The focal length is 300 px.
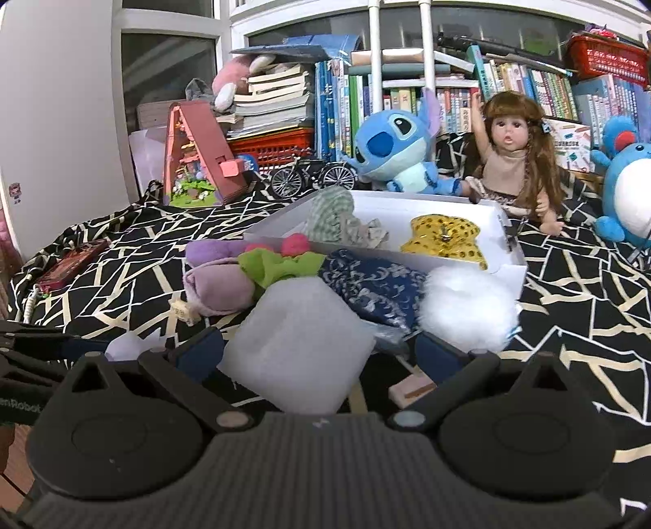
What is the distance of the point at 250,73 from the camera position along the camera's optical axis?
0.633 m

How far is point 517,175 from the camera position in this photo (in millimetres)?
412

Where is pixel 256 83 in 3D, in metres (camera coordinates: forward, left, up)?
(0.636, 0.156, 0.427)

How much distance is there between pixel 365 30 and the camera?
0.668 m

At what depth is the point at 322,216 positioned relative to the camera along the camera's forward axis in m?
0.310

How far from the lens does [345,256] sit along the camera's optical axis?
0.849ft

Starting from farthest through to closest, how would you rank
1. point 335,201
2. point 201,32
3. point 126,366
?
point 201,32, point 335,201, point 126,366

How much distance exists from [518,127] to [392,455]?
0.510 metres

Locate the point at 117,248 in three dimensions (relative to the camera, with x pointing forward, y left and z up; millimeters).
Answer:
(433, 347, 18)

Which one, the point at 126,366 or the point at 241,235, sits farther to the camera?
the point at 241,235

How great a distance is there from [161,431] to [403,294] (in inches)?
7.70

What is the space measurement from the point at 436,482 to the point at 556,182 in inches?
19.66

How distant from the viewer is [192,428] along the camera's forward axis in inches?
1.96

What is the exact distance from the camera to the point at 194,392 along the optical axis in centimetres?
6.5

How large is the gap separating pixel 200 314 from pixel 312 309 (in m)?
0.157

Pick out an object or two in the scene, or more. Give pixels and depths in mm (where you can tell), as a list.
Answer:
- checked cloth (329, 212): 314 mm
- yellow sequinned bow (443, 240): 283 mm
- red flat case (69, 265): 377 mm
- white foam block (301, 358)
- small pink card (411, 391): 158 mm
- white fluffy ball (468, 313): 178 mm

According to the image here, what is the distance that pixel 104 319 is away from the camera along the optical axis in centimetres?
25.2

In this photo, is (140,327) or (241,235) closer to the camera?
(140,327)
